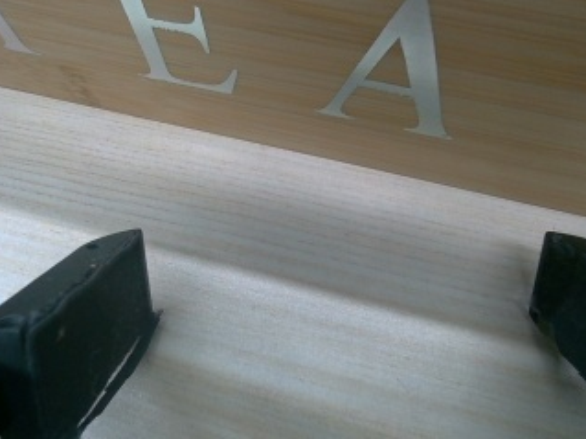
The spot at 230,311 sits 9.8 centimetres from the camera.
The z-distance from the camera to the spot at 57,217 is 11.1 centimetres.
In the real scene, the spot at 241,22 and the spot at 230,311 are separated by 6.5 centimetres, point to point.
